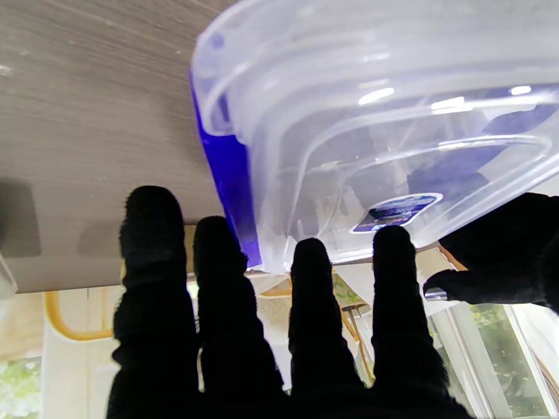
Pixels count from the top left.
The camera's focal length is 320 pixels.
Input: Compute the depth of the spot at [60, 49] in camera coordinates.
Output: 12.3 centimeters, roughly.
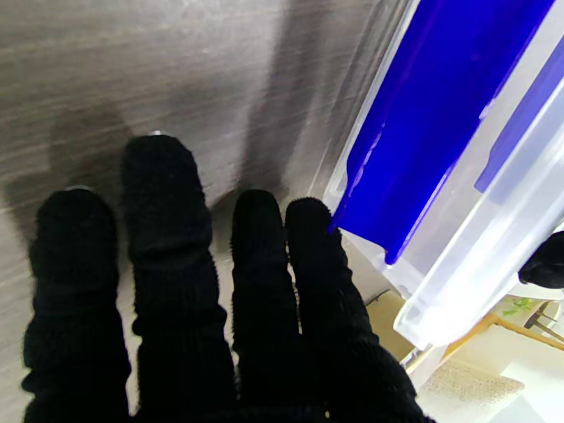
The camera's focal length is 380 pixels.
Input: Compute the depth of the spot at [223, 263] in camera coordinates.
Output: 15.6 centimeters, roughly.
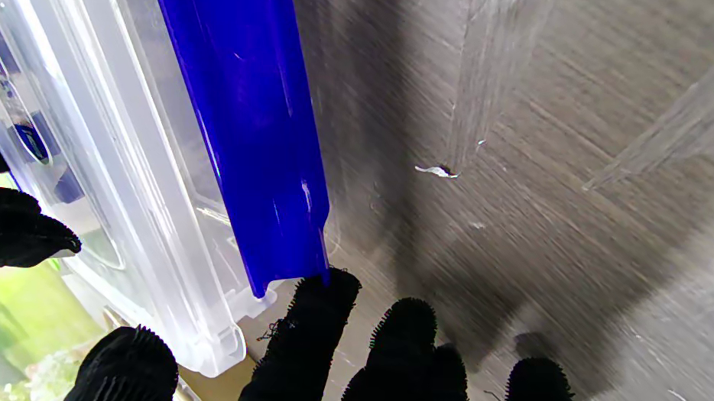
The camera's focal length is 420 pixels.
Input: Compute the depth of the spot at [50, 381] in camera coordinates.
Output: 44.6 centimeters, roughly.
